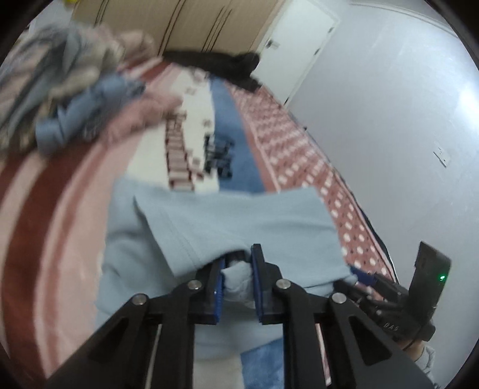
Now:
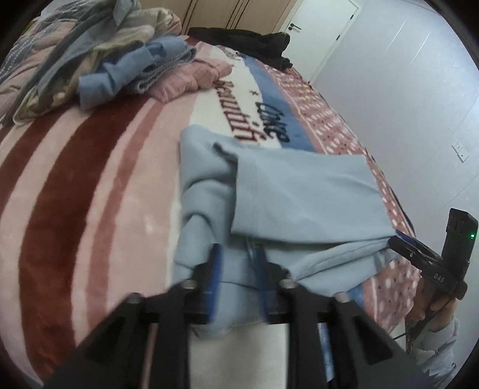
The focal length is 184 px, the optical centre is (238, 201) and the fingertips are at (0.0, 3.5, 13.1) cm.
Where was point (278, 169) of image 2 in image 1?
[190, 221]
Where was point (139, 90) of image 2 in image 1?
[85, 137]
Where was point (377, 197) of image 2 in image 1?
[329, 234]
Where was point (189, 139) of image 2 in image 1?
[114, 193]
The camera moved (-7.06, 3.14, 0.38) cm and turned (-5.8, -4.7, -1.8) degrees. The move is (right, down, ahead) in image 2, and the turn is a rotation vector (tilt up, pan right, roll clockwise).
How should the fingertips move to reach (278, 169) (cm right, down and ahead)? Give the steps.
Same point in image 1: (190, 221)
Lens distortion: small
With the camera's turn undone = (190, 221) rotated by (5.8, 4.7, 1.8) degrees = (206, 201)
Shift in x = 206 − 278 = -72 px
Pixels from centre = 206 − 238 = -32 px
Depth = (focal length × move right − pixels from centre × move ahead) ÷ shift = (184 × (-7.06) − (-32) × 0.38) ÷ (-72) = (-1299.04 − (-12.16)) ÷ (-72) = -1286.88 ÷ (-72) = 17.9 cm
Right of the camera = (x − centre x) × depth ÷ focal length = (278 − 238) × 17.9 ÷ 184 = 3.9 cm
Down from the camera = (y − centre y) × depth ÷ focal length = (169 − 201) × 17.9 ÷ 184 = -3.1 cm
From the fingertips = (right, down, depth) − fingertips = (3.9, -3.1, 17.9) − (0.0, 3.5, 13.1) = (3.9, -6.6, 4.8) cm
Between the fingers? no
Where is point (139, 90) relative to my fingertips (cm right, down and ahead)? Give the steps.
Same point in image 1: (85, 137)
Lens distortion: too large to triangulate
Estimated depth ≈ 20.0 cm
Right of the camera ≈ -14.3 cm
Down from the camera ≈ -16.0 cm
From the fingertips = (right, down, depth) − fingertips = (-14.3, -16.0, 20.0) − (0.0, 3.5, 13.1) = (-14.3, -19.5, 6.9) cm
Between the fingers? no
